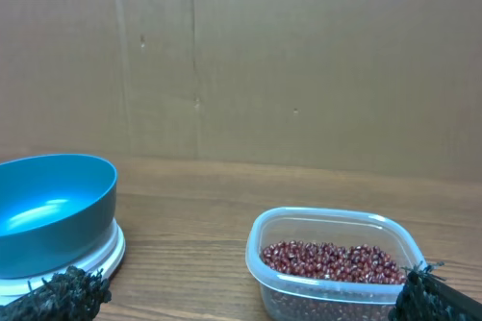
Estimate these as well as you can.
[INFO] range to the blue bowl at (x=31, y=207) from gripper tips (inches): 15.3
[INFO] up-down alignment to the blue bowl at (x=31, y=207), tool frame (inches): 4.9 down
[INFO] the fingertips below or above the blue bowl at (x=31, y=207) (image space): below
